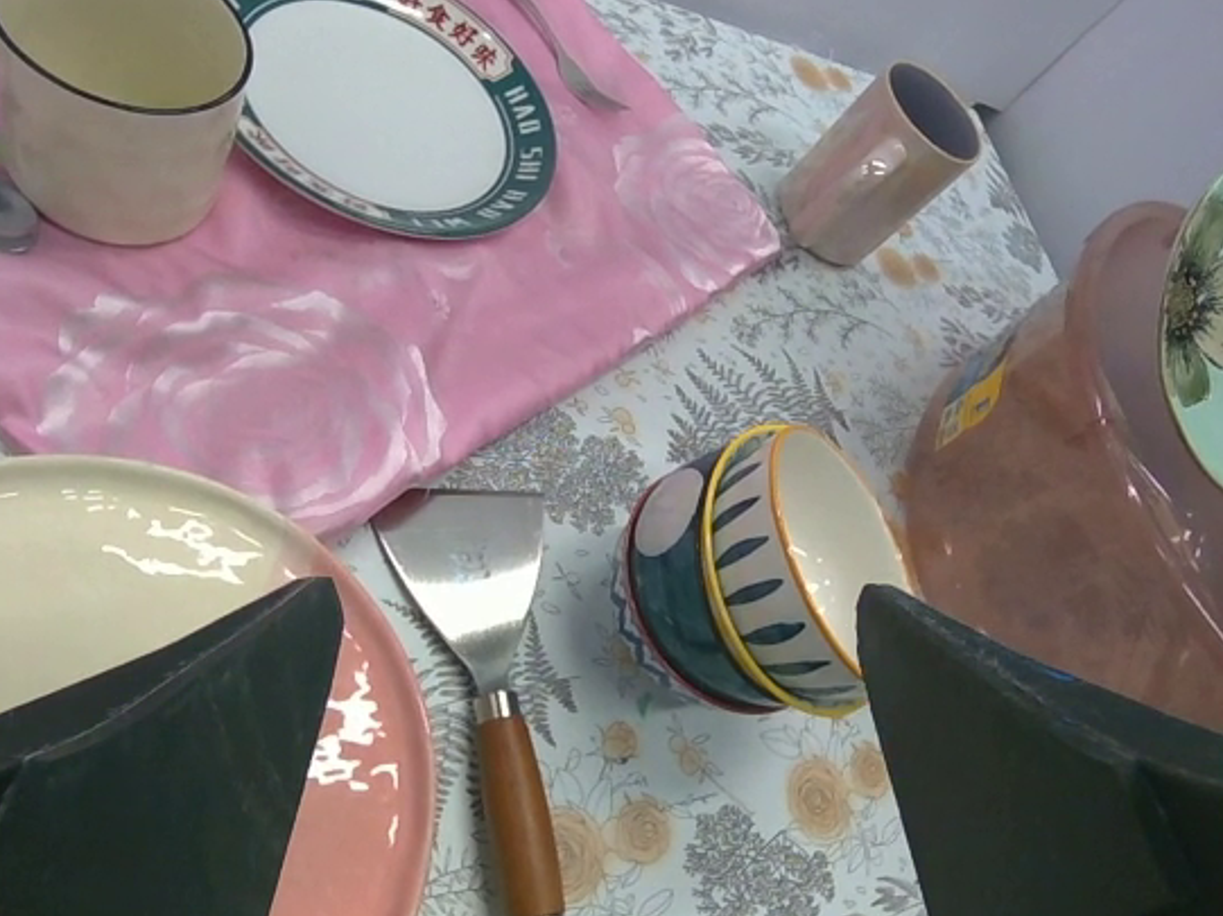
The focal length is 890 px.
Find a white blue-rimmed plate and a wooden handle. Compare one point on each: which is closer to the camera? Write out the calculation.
White blue-rimmed plate: at (392, 109), depth: about 48.4 cm
Wooden handle: at (514, 794), depth: about 34.5 cm
Compare the depths: 34.5 < 48.4
Answer: wooden handle
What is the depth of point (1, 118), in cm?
33.9
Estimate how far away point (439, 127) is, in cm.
49.6
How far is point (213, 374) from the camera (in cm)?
36.9
